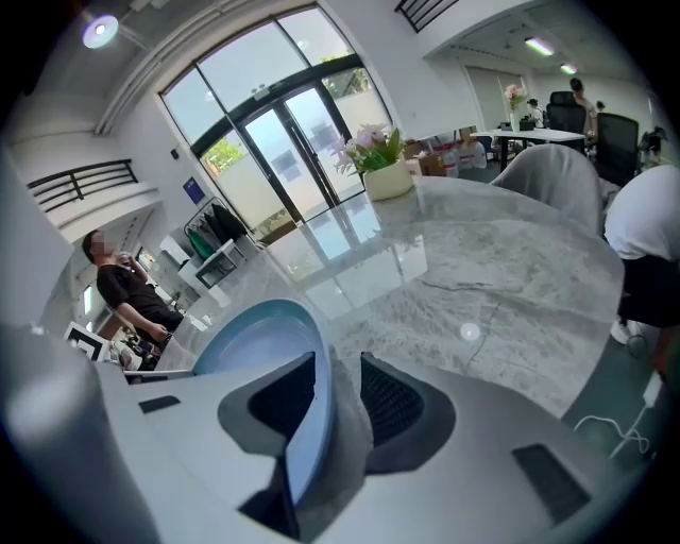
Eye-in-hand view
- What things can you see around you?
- I can see a blue dish, a pot of flowers, a grey chair, a clothes rack, glass doors and a few people.
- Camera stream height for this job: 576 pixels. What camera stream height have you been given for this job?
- The camera stream height is set to 576 pixels.
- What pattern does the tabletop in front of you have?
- Grey marble-like veining
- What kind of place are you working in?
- I'm in a bright, white-walled indoor space that looks like an office, with tall glass doors.
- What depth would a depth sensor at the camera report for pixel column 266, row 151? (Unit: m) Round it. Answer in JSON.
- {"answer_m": 2.3}
